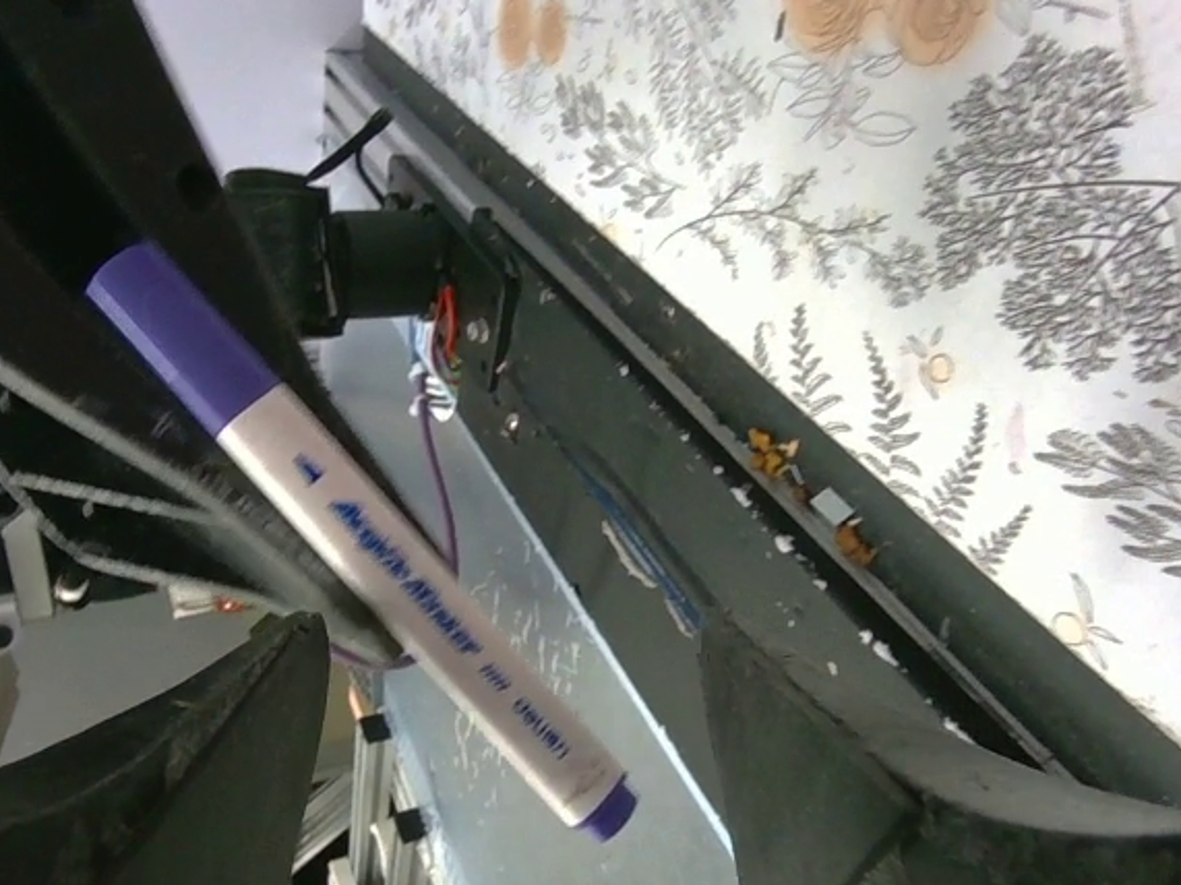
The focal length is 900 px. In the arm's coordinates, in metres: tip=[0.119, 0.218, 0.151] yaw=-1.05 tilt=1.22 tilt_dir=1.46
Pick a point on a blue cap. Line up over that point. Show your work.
Blue cap: at (189, 342)
Where the gripper would land: (512, 616)
Error right in the image ~ -0.020 m
Error up in the image ~ 0.046 m
Image right, in the arm's axes = (cos(yaw), sin(yaw)) = (cos(-1.05), sin(-1.05)) = (0.498, -0.867)
Image up, in the arm's axes = (-sin(yaw), cos(yaw)) = (0.867, 0.498)
Move = error right * image right + error up * image up = -0.020 * (0.498, -0.867) + 0.046 * (0.867, 0.498) = (0.030, 0.040) m
Target = tip + move = (0.119, 0.218) + (0.030, 0.040) = (0.149, 0.258) m
Length of the move = sqrt(0.030**2 + 0.040**2) = 0.050 m
Lined up before moving (within 0.02 m)? 0.050 >= 0.02, so no
